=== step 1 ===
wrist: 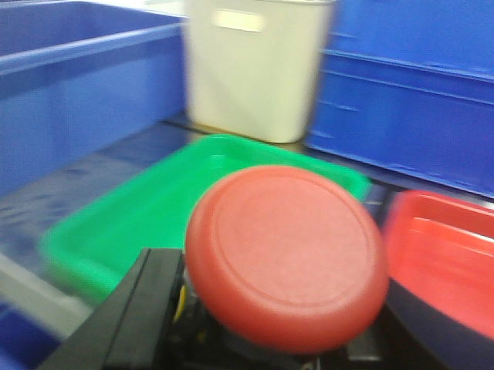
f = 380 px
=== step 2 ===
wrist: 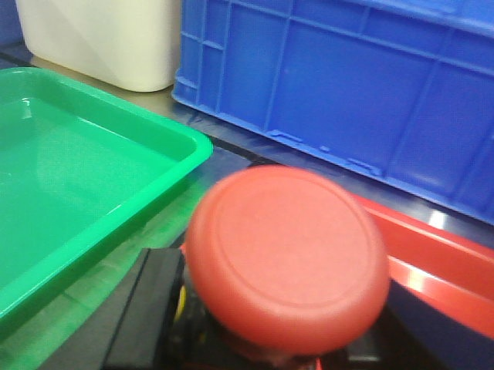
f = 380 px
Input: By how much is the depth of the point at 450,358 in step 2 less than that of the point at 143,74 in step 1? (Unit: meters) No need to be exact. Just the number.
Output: 0.56
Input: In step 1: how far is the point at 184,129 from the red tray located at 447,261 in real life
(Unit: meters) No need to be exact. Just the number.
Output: 0.45
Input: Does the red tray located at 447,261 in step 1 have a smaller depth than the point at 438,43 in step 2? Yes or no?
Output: No.
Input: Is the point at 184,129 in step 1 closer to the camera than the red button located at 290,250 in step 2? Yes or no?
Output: No.
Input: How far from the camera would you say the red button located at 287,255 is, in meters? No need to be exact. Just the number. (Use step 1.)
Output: 0.08
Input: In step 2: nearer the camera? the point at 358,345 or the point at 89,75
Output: point at 358,345
